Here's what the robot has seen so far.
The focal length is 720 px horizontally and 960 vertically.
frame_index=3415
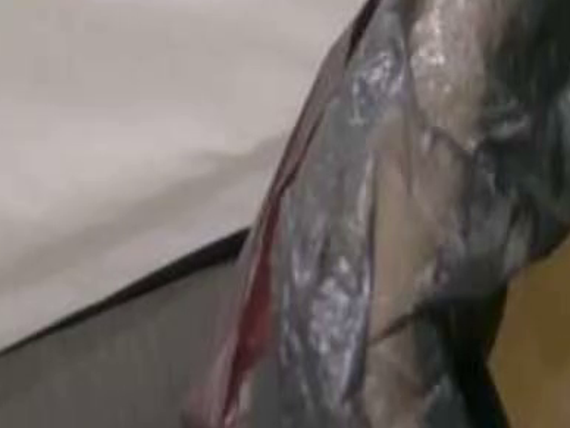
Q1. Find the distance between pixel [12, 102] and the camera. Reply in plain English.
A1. About 0.270 meters from the camera.

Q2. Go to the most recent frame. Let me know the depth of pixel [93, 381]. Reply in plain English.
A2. Close to 0.475 meters.

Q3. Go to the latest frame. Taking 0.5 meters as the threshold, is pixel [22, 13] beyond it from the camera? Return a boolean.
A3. False

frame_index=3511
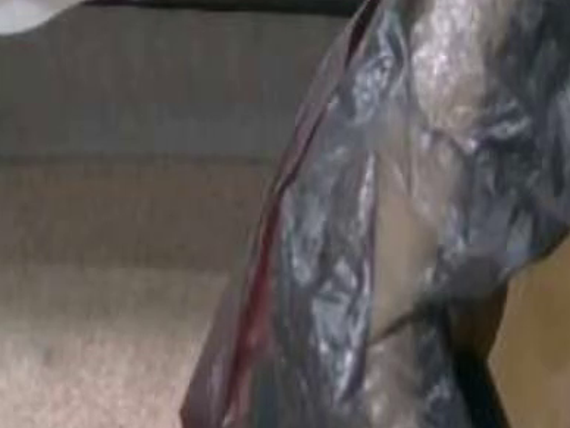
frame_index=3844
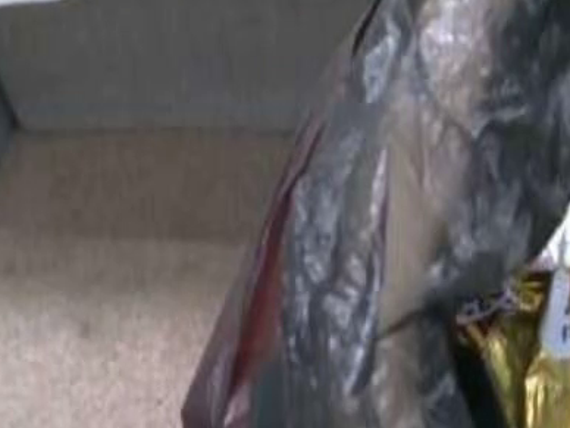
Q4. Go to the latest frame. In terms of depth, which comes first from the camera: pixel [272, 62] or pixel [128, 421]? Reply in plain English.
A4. Pixel [128, 421] is the nearer one.

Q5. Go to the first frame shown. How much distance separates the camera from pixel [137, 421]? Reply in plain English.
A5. Maybe 0.506 meters.

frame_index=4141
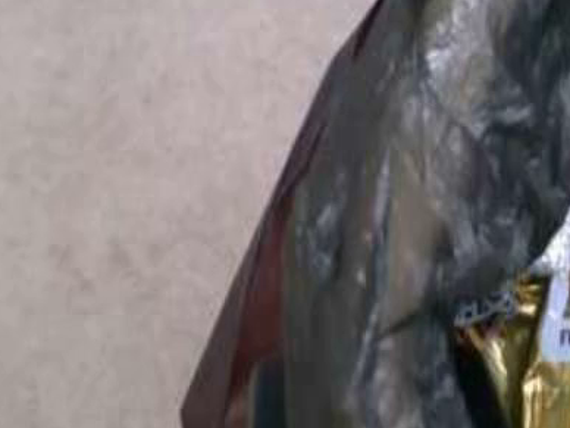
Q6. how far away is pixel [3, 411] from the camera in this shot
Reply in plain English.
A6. Somewhere near 0.482 meters.

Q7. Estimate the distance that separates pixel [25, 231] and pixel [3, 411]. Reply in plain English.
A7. They're about 0.129 meters apart.

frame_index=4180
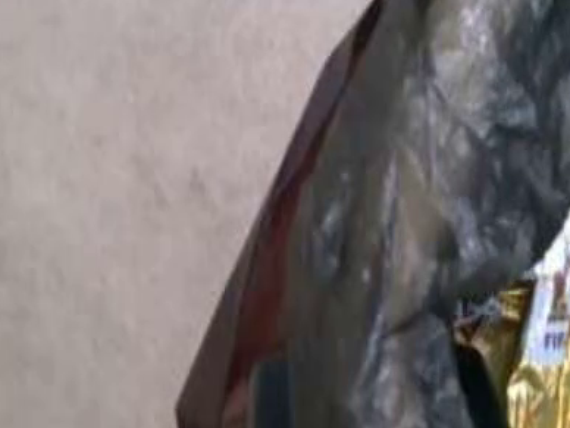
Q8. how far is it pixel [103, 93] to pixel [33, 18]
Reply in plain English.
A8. Approximately 0.085 meters.

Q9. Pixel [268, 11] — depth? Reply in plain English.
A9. It's about 0.734 meters away.

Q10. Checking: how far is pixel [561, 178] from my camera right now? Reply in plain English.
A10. Approximately 0.127 meters.

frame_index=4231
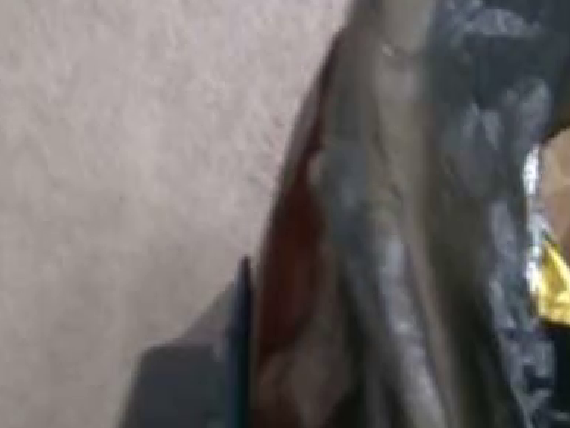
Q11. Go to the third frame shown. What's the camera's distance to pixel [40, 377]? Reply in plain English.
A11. Roughly 0.565 meters.

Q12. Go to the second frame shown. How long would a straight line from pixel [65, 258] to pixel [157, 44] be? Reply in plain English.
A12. It comes to 0.165 meters.

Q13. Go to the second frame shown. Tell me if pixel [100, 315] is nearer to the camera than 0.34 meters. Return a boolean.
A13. False

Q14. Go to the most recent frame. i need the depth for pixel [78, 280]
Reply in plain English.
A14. Estimated at 0.405 meters.

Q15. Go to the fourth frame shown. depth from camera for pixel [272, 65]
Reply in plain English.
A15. Maybe 0.735 meters.

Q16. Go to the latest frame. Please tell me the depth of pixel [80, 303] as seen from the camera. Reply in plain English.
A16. Close to 0.402 meters.

